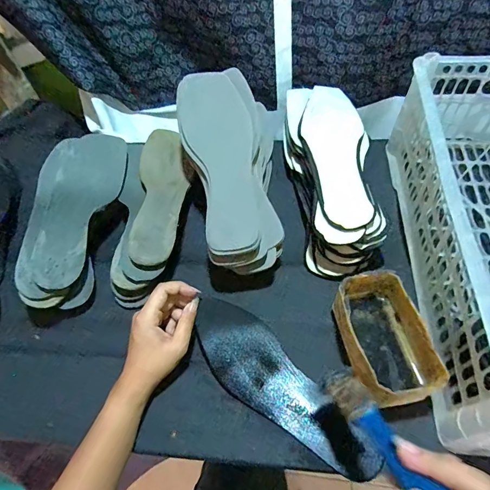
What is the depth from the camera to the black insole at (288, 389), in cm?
38.4
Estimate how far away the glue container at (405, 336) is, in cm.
37.9
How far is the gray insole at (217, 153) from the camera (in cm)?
43.7
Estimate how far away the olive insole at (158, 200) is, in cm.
50.0
